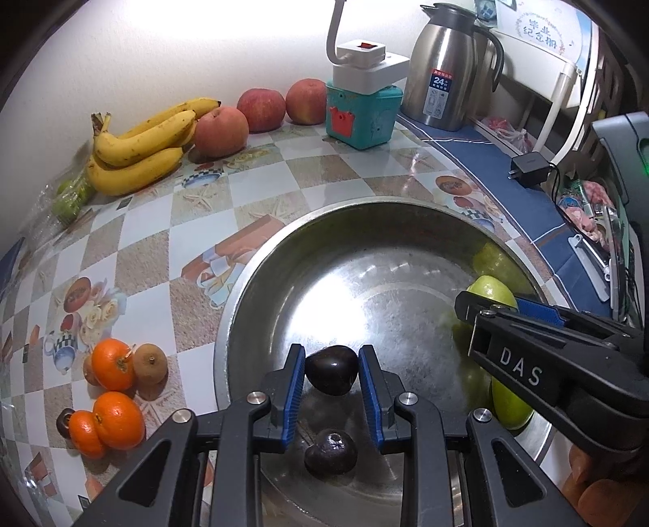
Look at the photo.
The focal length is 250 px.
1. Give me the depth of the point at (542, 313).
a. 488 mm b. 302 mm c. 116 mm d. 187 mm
c
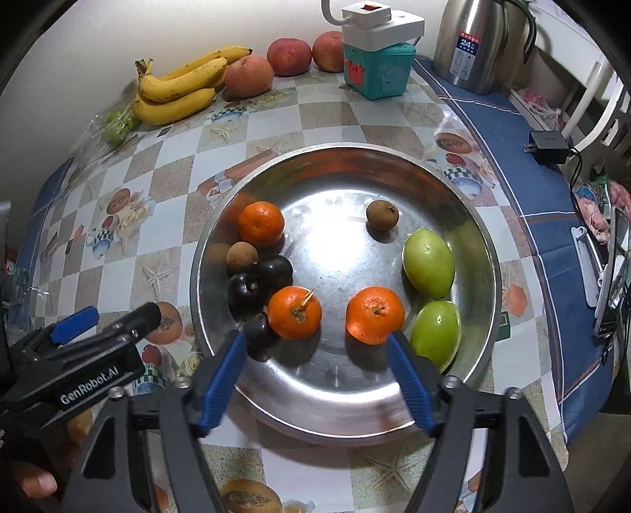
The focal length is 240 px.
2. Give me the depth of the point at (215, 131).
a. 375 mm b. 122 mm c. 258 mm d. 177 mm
c
